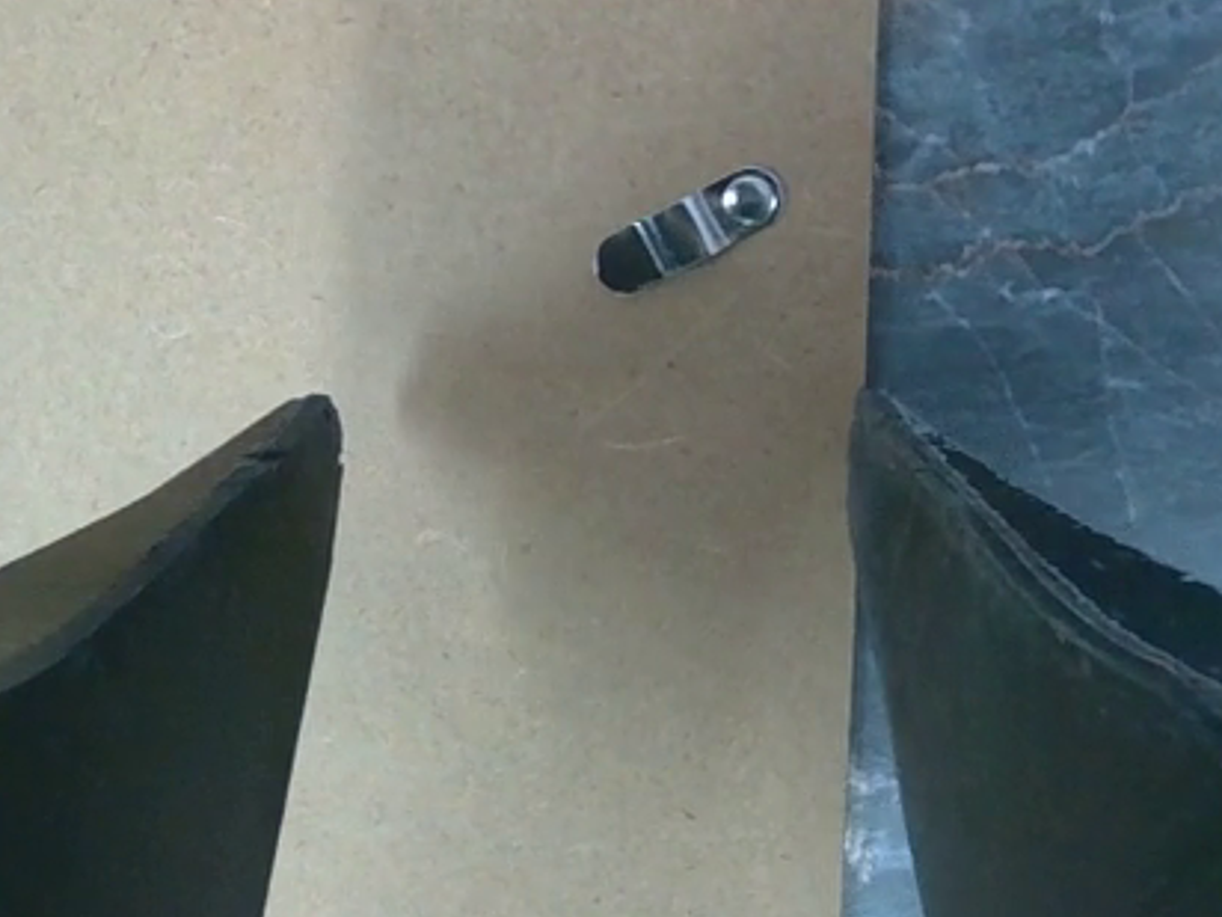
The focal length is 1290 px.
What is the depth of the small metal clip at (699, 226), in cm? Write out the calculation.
Real span: about 2.5 cm
Edge pixels: (597, 278), (780, 186)
Span in the image = sqrt((780 - 597)^2 + (278 - 186)^2) = 205 px
Depth = focal length * real span / span in the image = 1290 * 2.5 / 205 = 15.7 cm
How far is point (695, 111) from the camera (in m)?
0.151
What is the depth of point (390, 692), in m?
0.172
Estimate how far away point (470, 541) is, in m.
0.166
